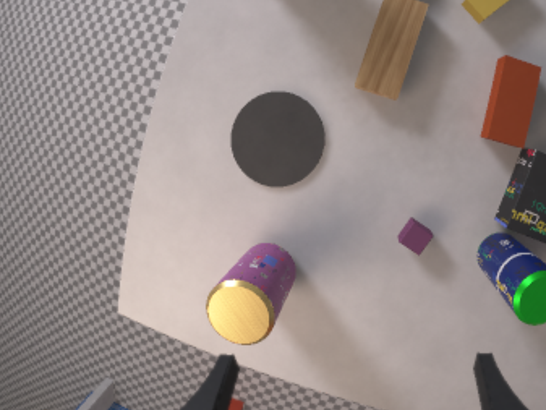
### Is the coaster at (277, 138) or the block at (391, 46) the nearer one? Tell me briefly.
The block sits closer.

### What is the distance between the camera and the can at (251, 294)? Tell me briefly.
Looks like 0.34 m.

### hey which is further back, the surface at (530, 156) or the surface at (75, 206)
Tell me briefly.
That's the surface at (75, 206).

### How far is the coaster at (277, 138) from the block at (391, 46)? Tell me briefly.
Straight line: 0.15 m.

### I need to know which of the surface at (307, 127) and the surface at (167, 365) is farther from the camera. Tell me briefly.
The surface at (167, 365), by depth.

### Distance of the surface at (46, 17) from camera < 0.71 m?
No.

